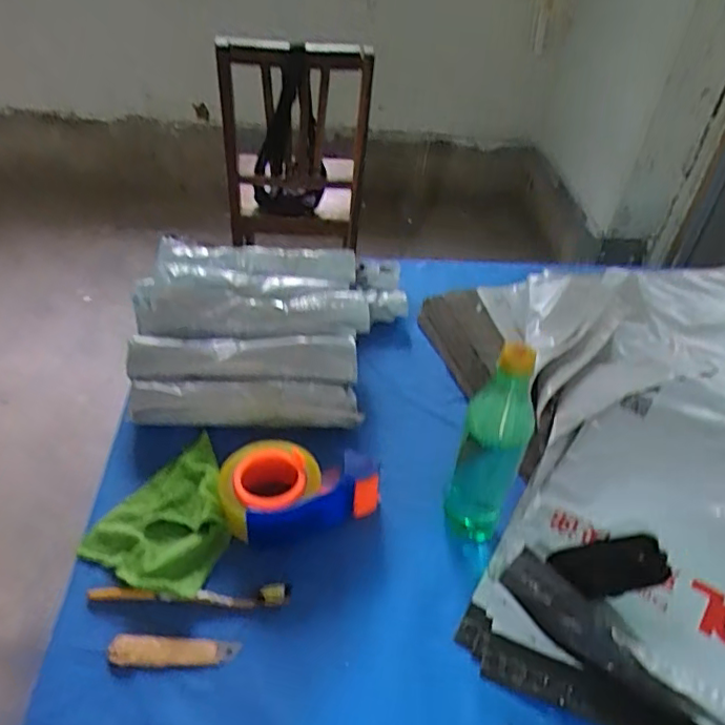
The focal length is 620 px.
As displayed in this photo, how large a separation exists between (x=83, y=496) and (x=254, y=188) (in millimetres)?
878

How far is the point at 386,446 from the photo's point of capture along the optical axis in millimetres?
783

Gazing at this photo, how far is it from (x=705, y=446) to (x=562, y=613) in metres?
0.299

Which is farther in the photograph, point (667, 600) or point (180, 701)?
point (667, 600)

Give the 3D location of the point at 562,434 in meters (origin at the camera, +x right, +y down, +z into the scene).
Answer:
(0.238, 0.086, 0.742)

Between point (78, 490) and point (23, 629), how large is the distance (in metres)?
0.337

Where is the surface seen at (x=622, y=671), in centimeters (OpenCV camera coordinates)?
(22.7, 27.0, 54.3)

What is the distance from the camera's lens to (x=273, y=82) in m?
1.526

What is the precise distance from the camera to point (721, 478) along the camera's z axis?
68.0 cm

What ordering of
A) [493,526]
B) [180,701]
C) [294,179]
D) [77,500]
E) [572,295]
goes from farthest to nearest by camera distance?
[294,179], [77,500], [572,295], [493,526], [180,701]

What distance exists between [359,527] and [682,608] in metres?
0.321

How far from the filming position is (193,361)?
2.499ft

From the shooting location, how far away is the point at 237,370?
0.760 metres

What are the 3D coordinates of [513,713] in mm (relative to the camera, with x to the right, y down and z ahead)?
(127, 296, 524)

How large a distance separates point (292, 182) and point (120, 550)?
1.315 metres

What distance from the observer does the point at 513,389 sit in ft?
1.758

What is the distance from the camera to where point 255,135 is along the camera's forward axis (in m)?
1.745

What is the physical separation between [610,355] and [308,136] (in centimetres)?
118.7

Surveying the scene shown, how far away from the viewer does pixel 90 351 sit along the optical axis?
1793 mm

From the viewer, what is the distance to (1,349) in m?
1.778

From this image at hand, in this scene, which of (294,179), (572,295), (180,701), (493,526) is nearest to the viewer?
(180,701)

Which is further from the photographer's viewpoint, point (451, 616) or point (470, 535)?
point (470, 535)

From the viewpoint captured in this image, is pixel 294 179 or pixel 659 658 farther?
pixel 294 179
